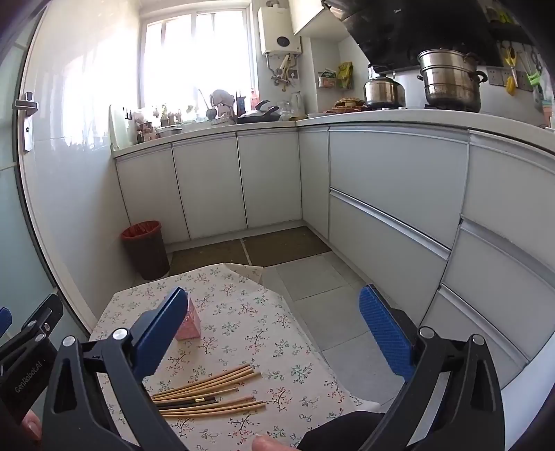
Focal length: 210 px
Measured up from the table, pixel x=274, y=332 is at 0.000 m.
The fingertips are 0.343 m off the table.
